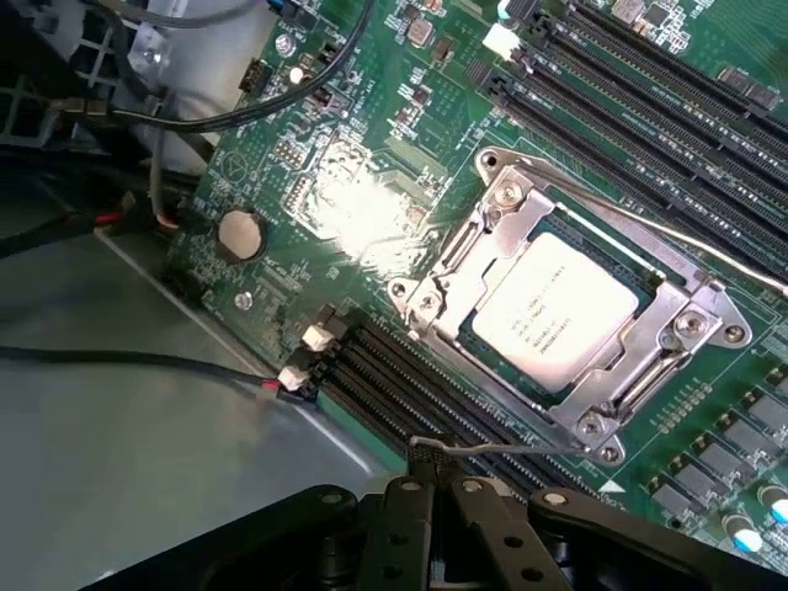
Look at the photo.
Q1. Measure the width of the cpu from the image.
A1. 3.7cm

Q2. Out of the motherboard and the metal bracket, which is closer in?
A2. the metal bracket

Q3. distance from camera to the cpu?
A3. 15.6cm

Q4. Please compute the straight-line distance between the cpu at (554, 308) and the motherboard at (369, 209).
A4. 7.4cm

